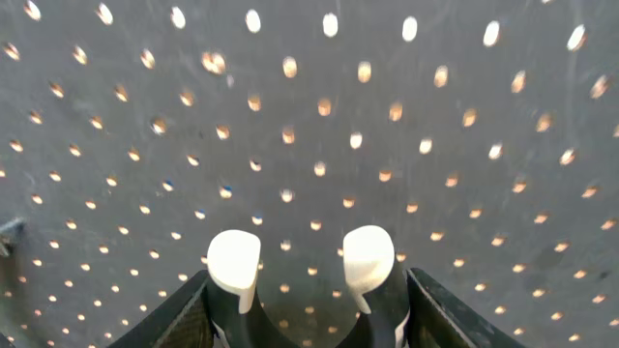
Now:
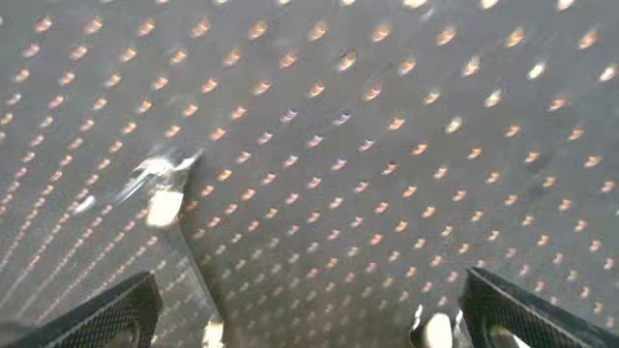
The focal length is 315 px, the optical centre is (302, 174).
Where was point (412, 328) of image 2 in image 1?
out of view
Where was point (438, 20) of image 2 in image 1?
[242, 87]
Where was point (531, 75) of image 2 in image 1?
[353, 144]
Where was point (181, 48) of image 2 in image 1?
out of view
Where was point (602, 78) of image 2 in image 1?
[422, 151]
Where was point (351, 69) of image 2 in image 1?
[163, 136]
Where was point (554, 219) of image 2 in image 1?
hidden
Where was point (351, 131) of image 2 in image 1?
[178, 201]
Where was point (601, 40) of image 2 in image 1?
[407, 113]
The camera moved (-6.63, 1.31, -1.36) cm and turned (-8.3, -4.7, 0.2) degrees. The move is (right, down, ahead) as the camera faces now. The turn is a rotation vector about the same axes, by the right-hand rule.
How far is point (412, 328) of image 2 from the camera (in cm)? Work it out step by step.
In image 1: out of view, so can't triangulate
Estimated depth: about 23.6 cm
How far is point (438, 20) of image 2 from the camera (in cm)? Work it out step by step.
In image 1: (242, 87)
Lens distortion: small
Corrected for the turn = (242, 87) rotated by (8.3, 4.7, -0.2) degrees = (266, 37)
Parallax in x = 266 - 438 = -172 px
Pixels from centre = 266 - 302 = -36 px
Depth = (focal length * move right - pixels from centre * move ahead) / parallax = (315 * (-6.63) - (-36) * (-1.36)) / (-172) = (-2088.45 - 48.96) / (-172) = -2137.41 / (-172) = 12.4 cm
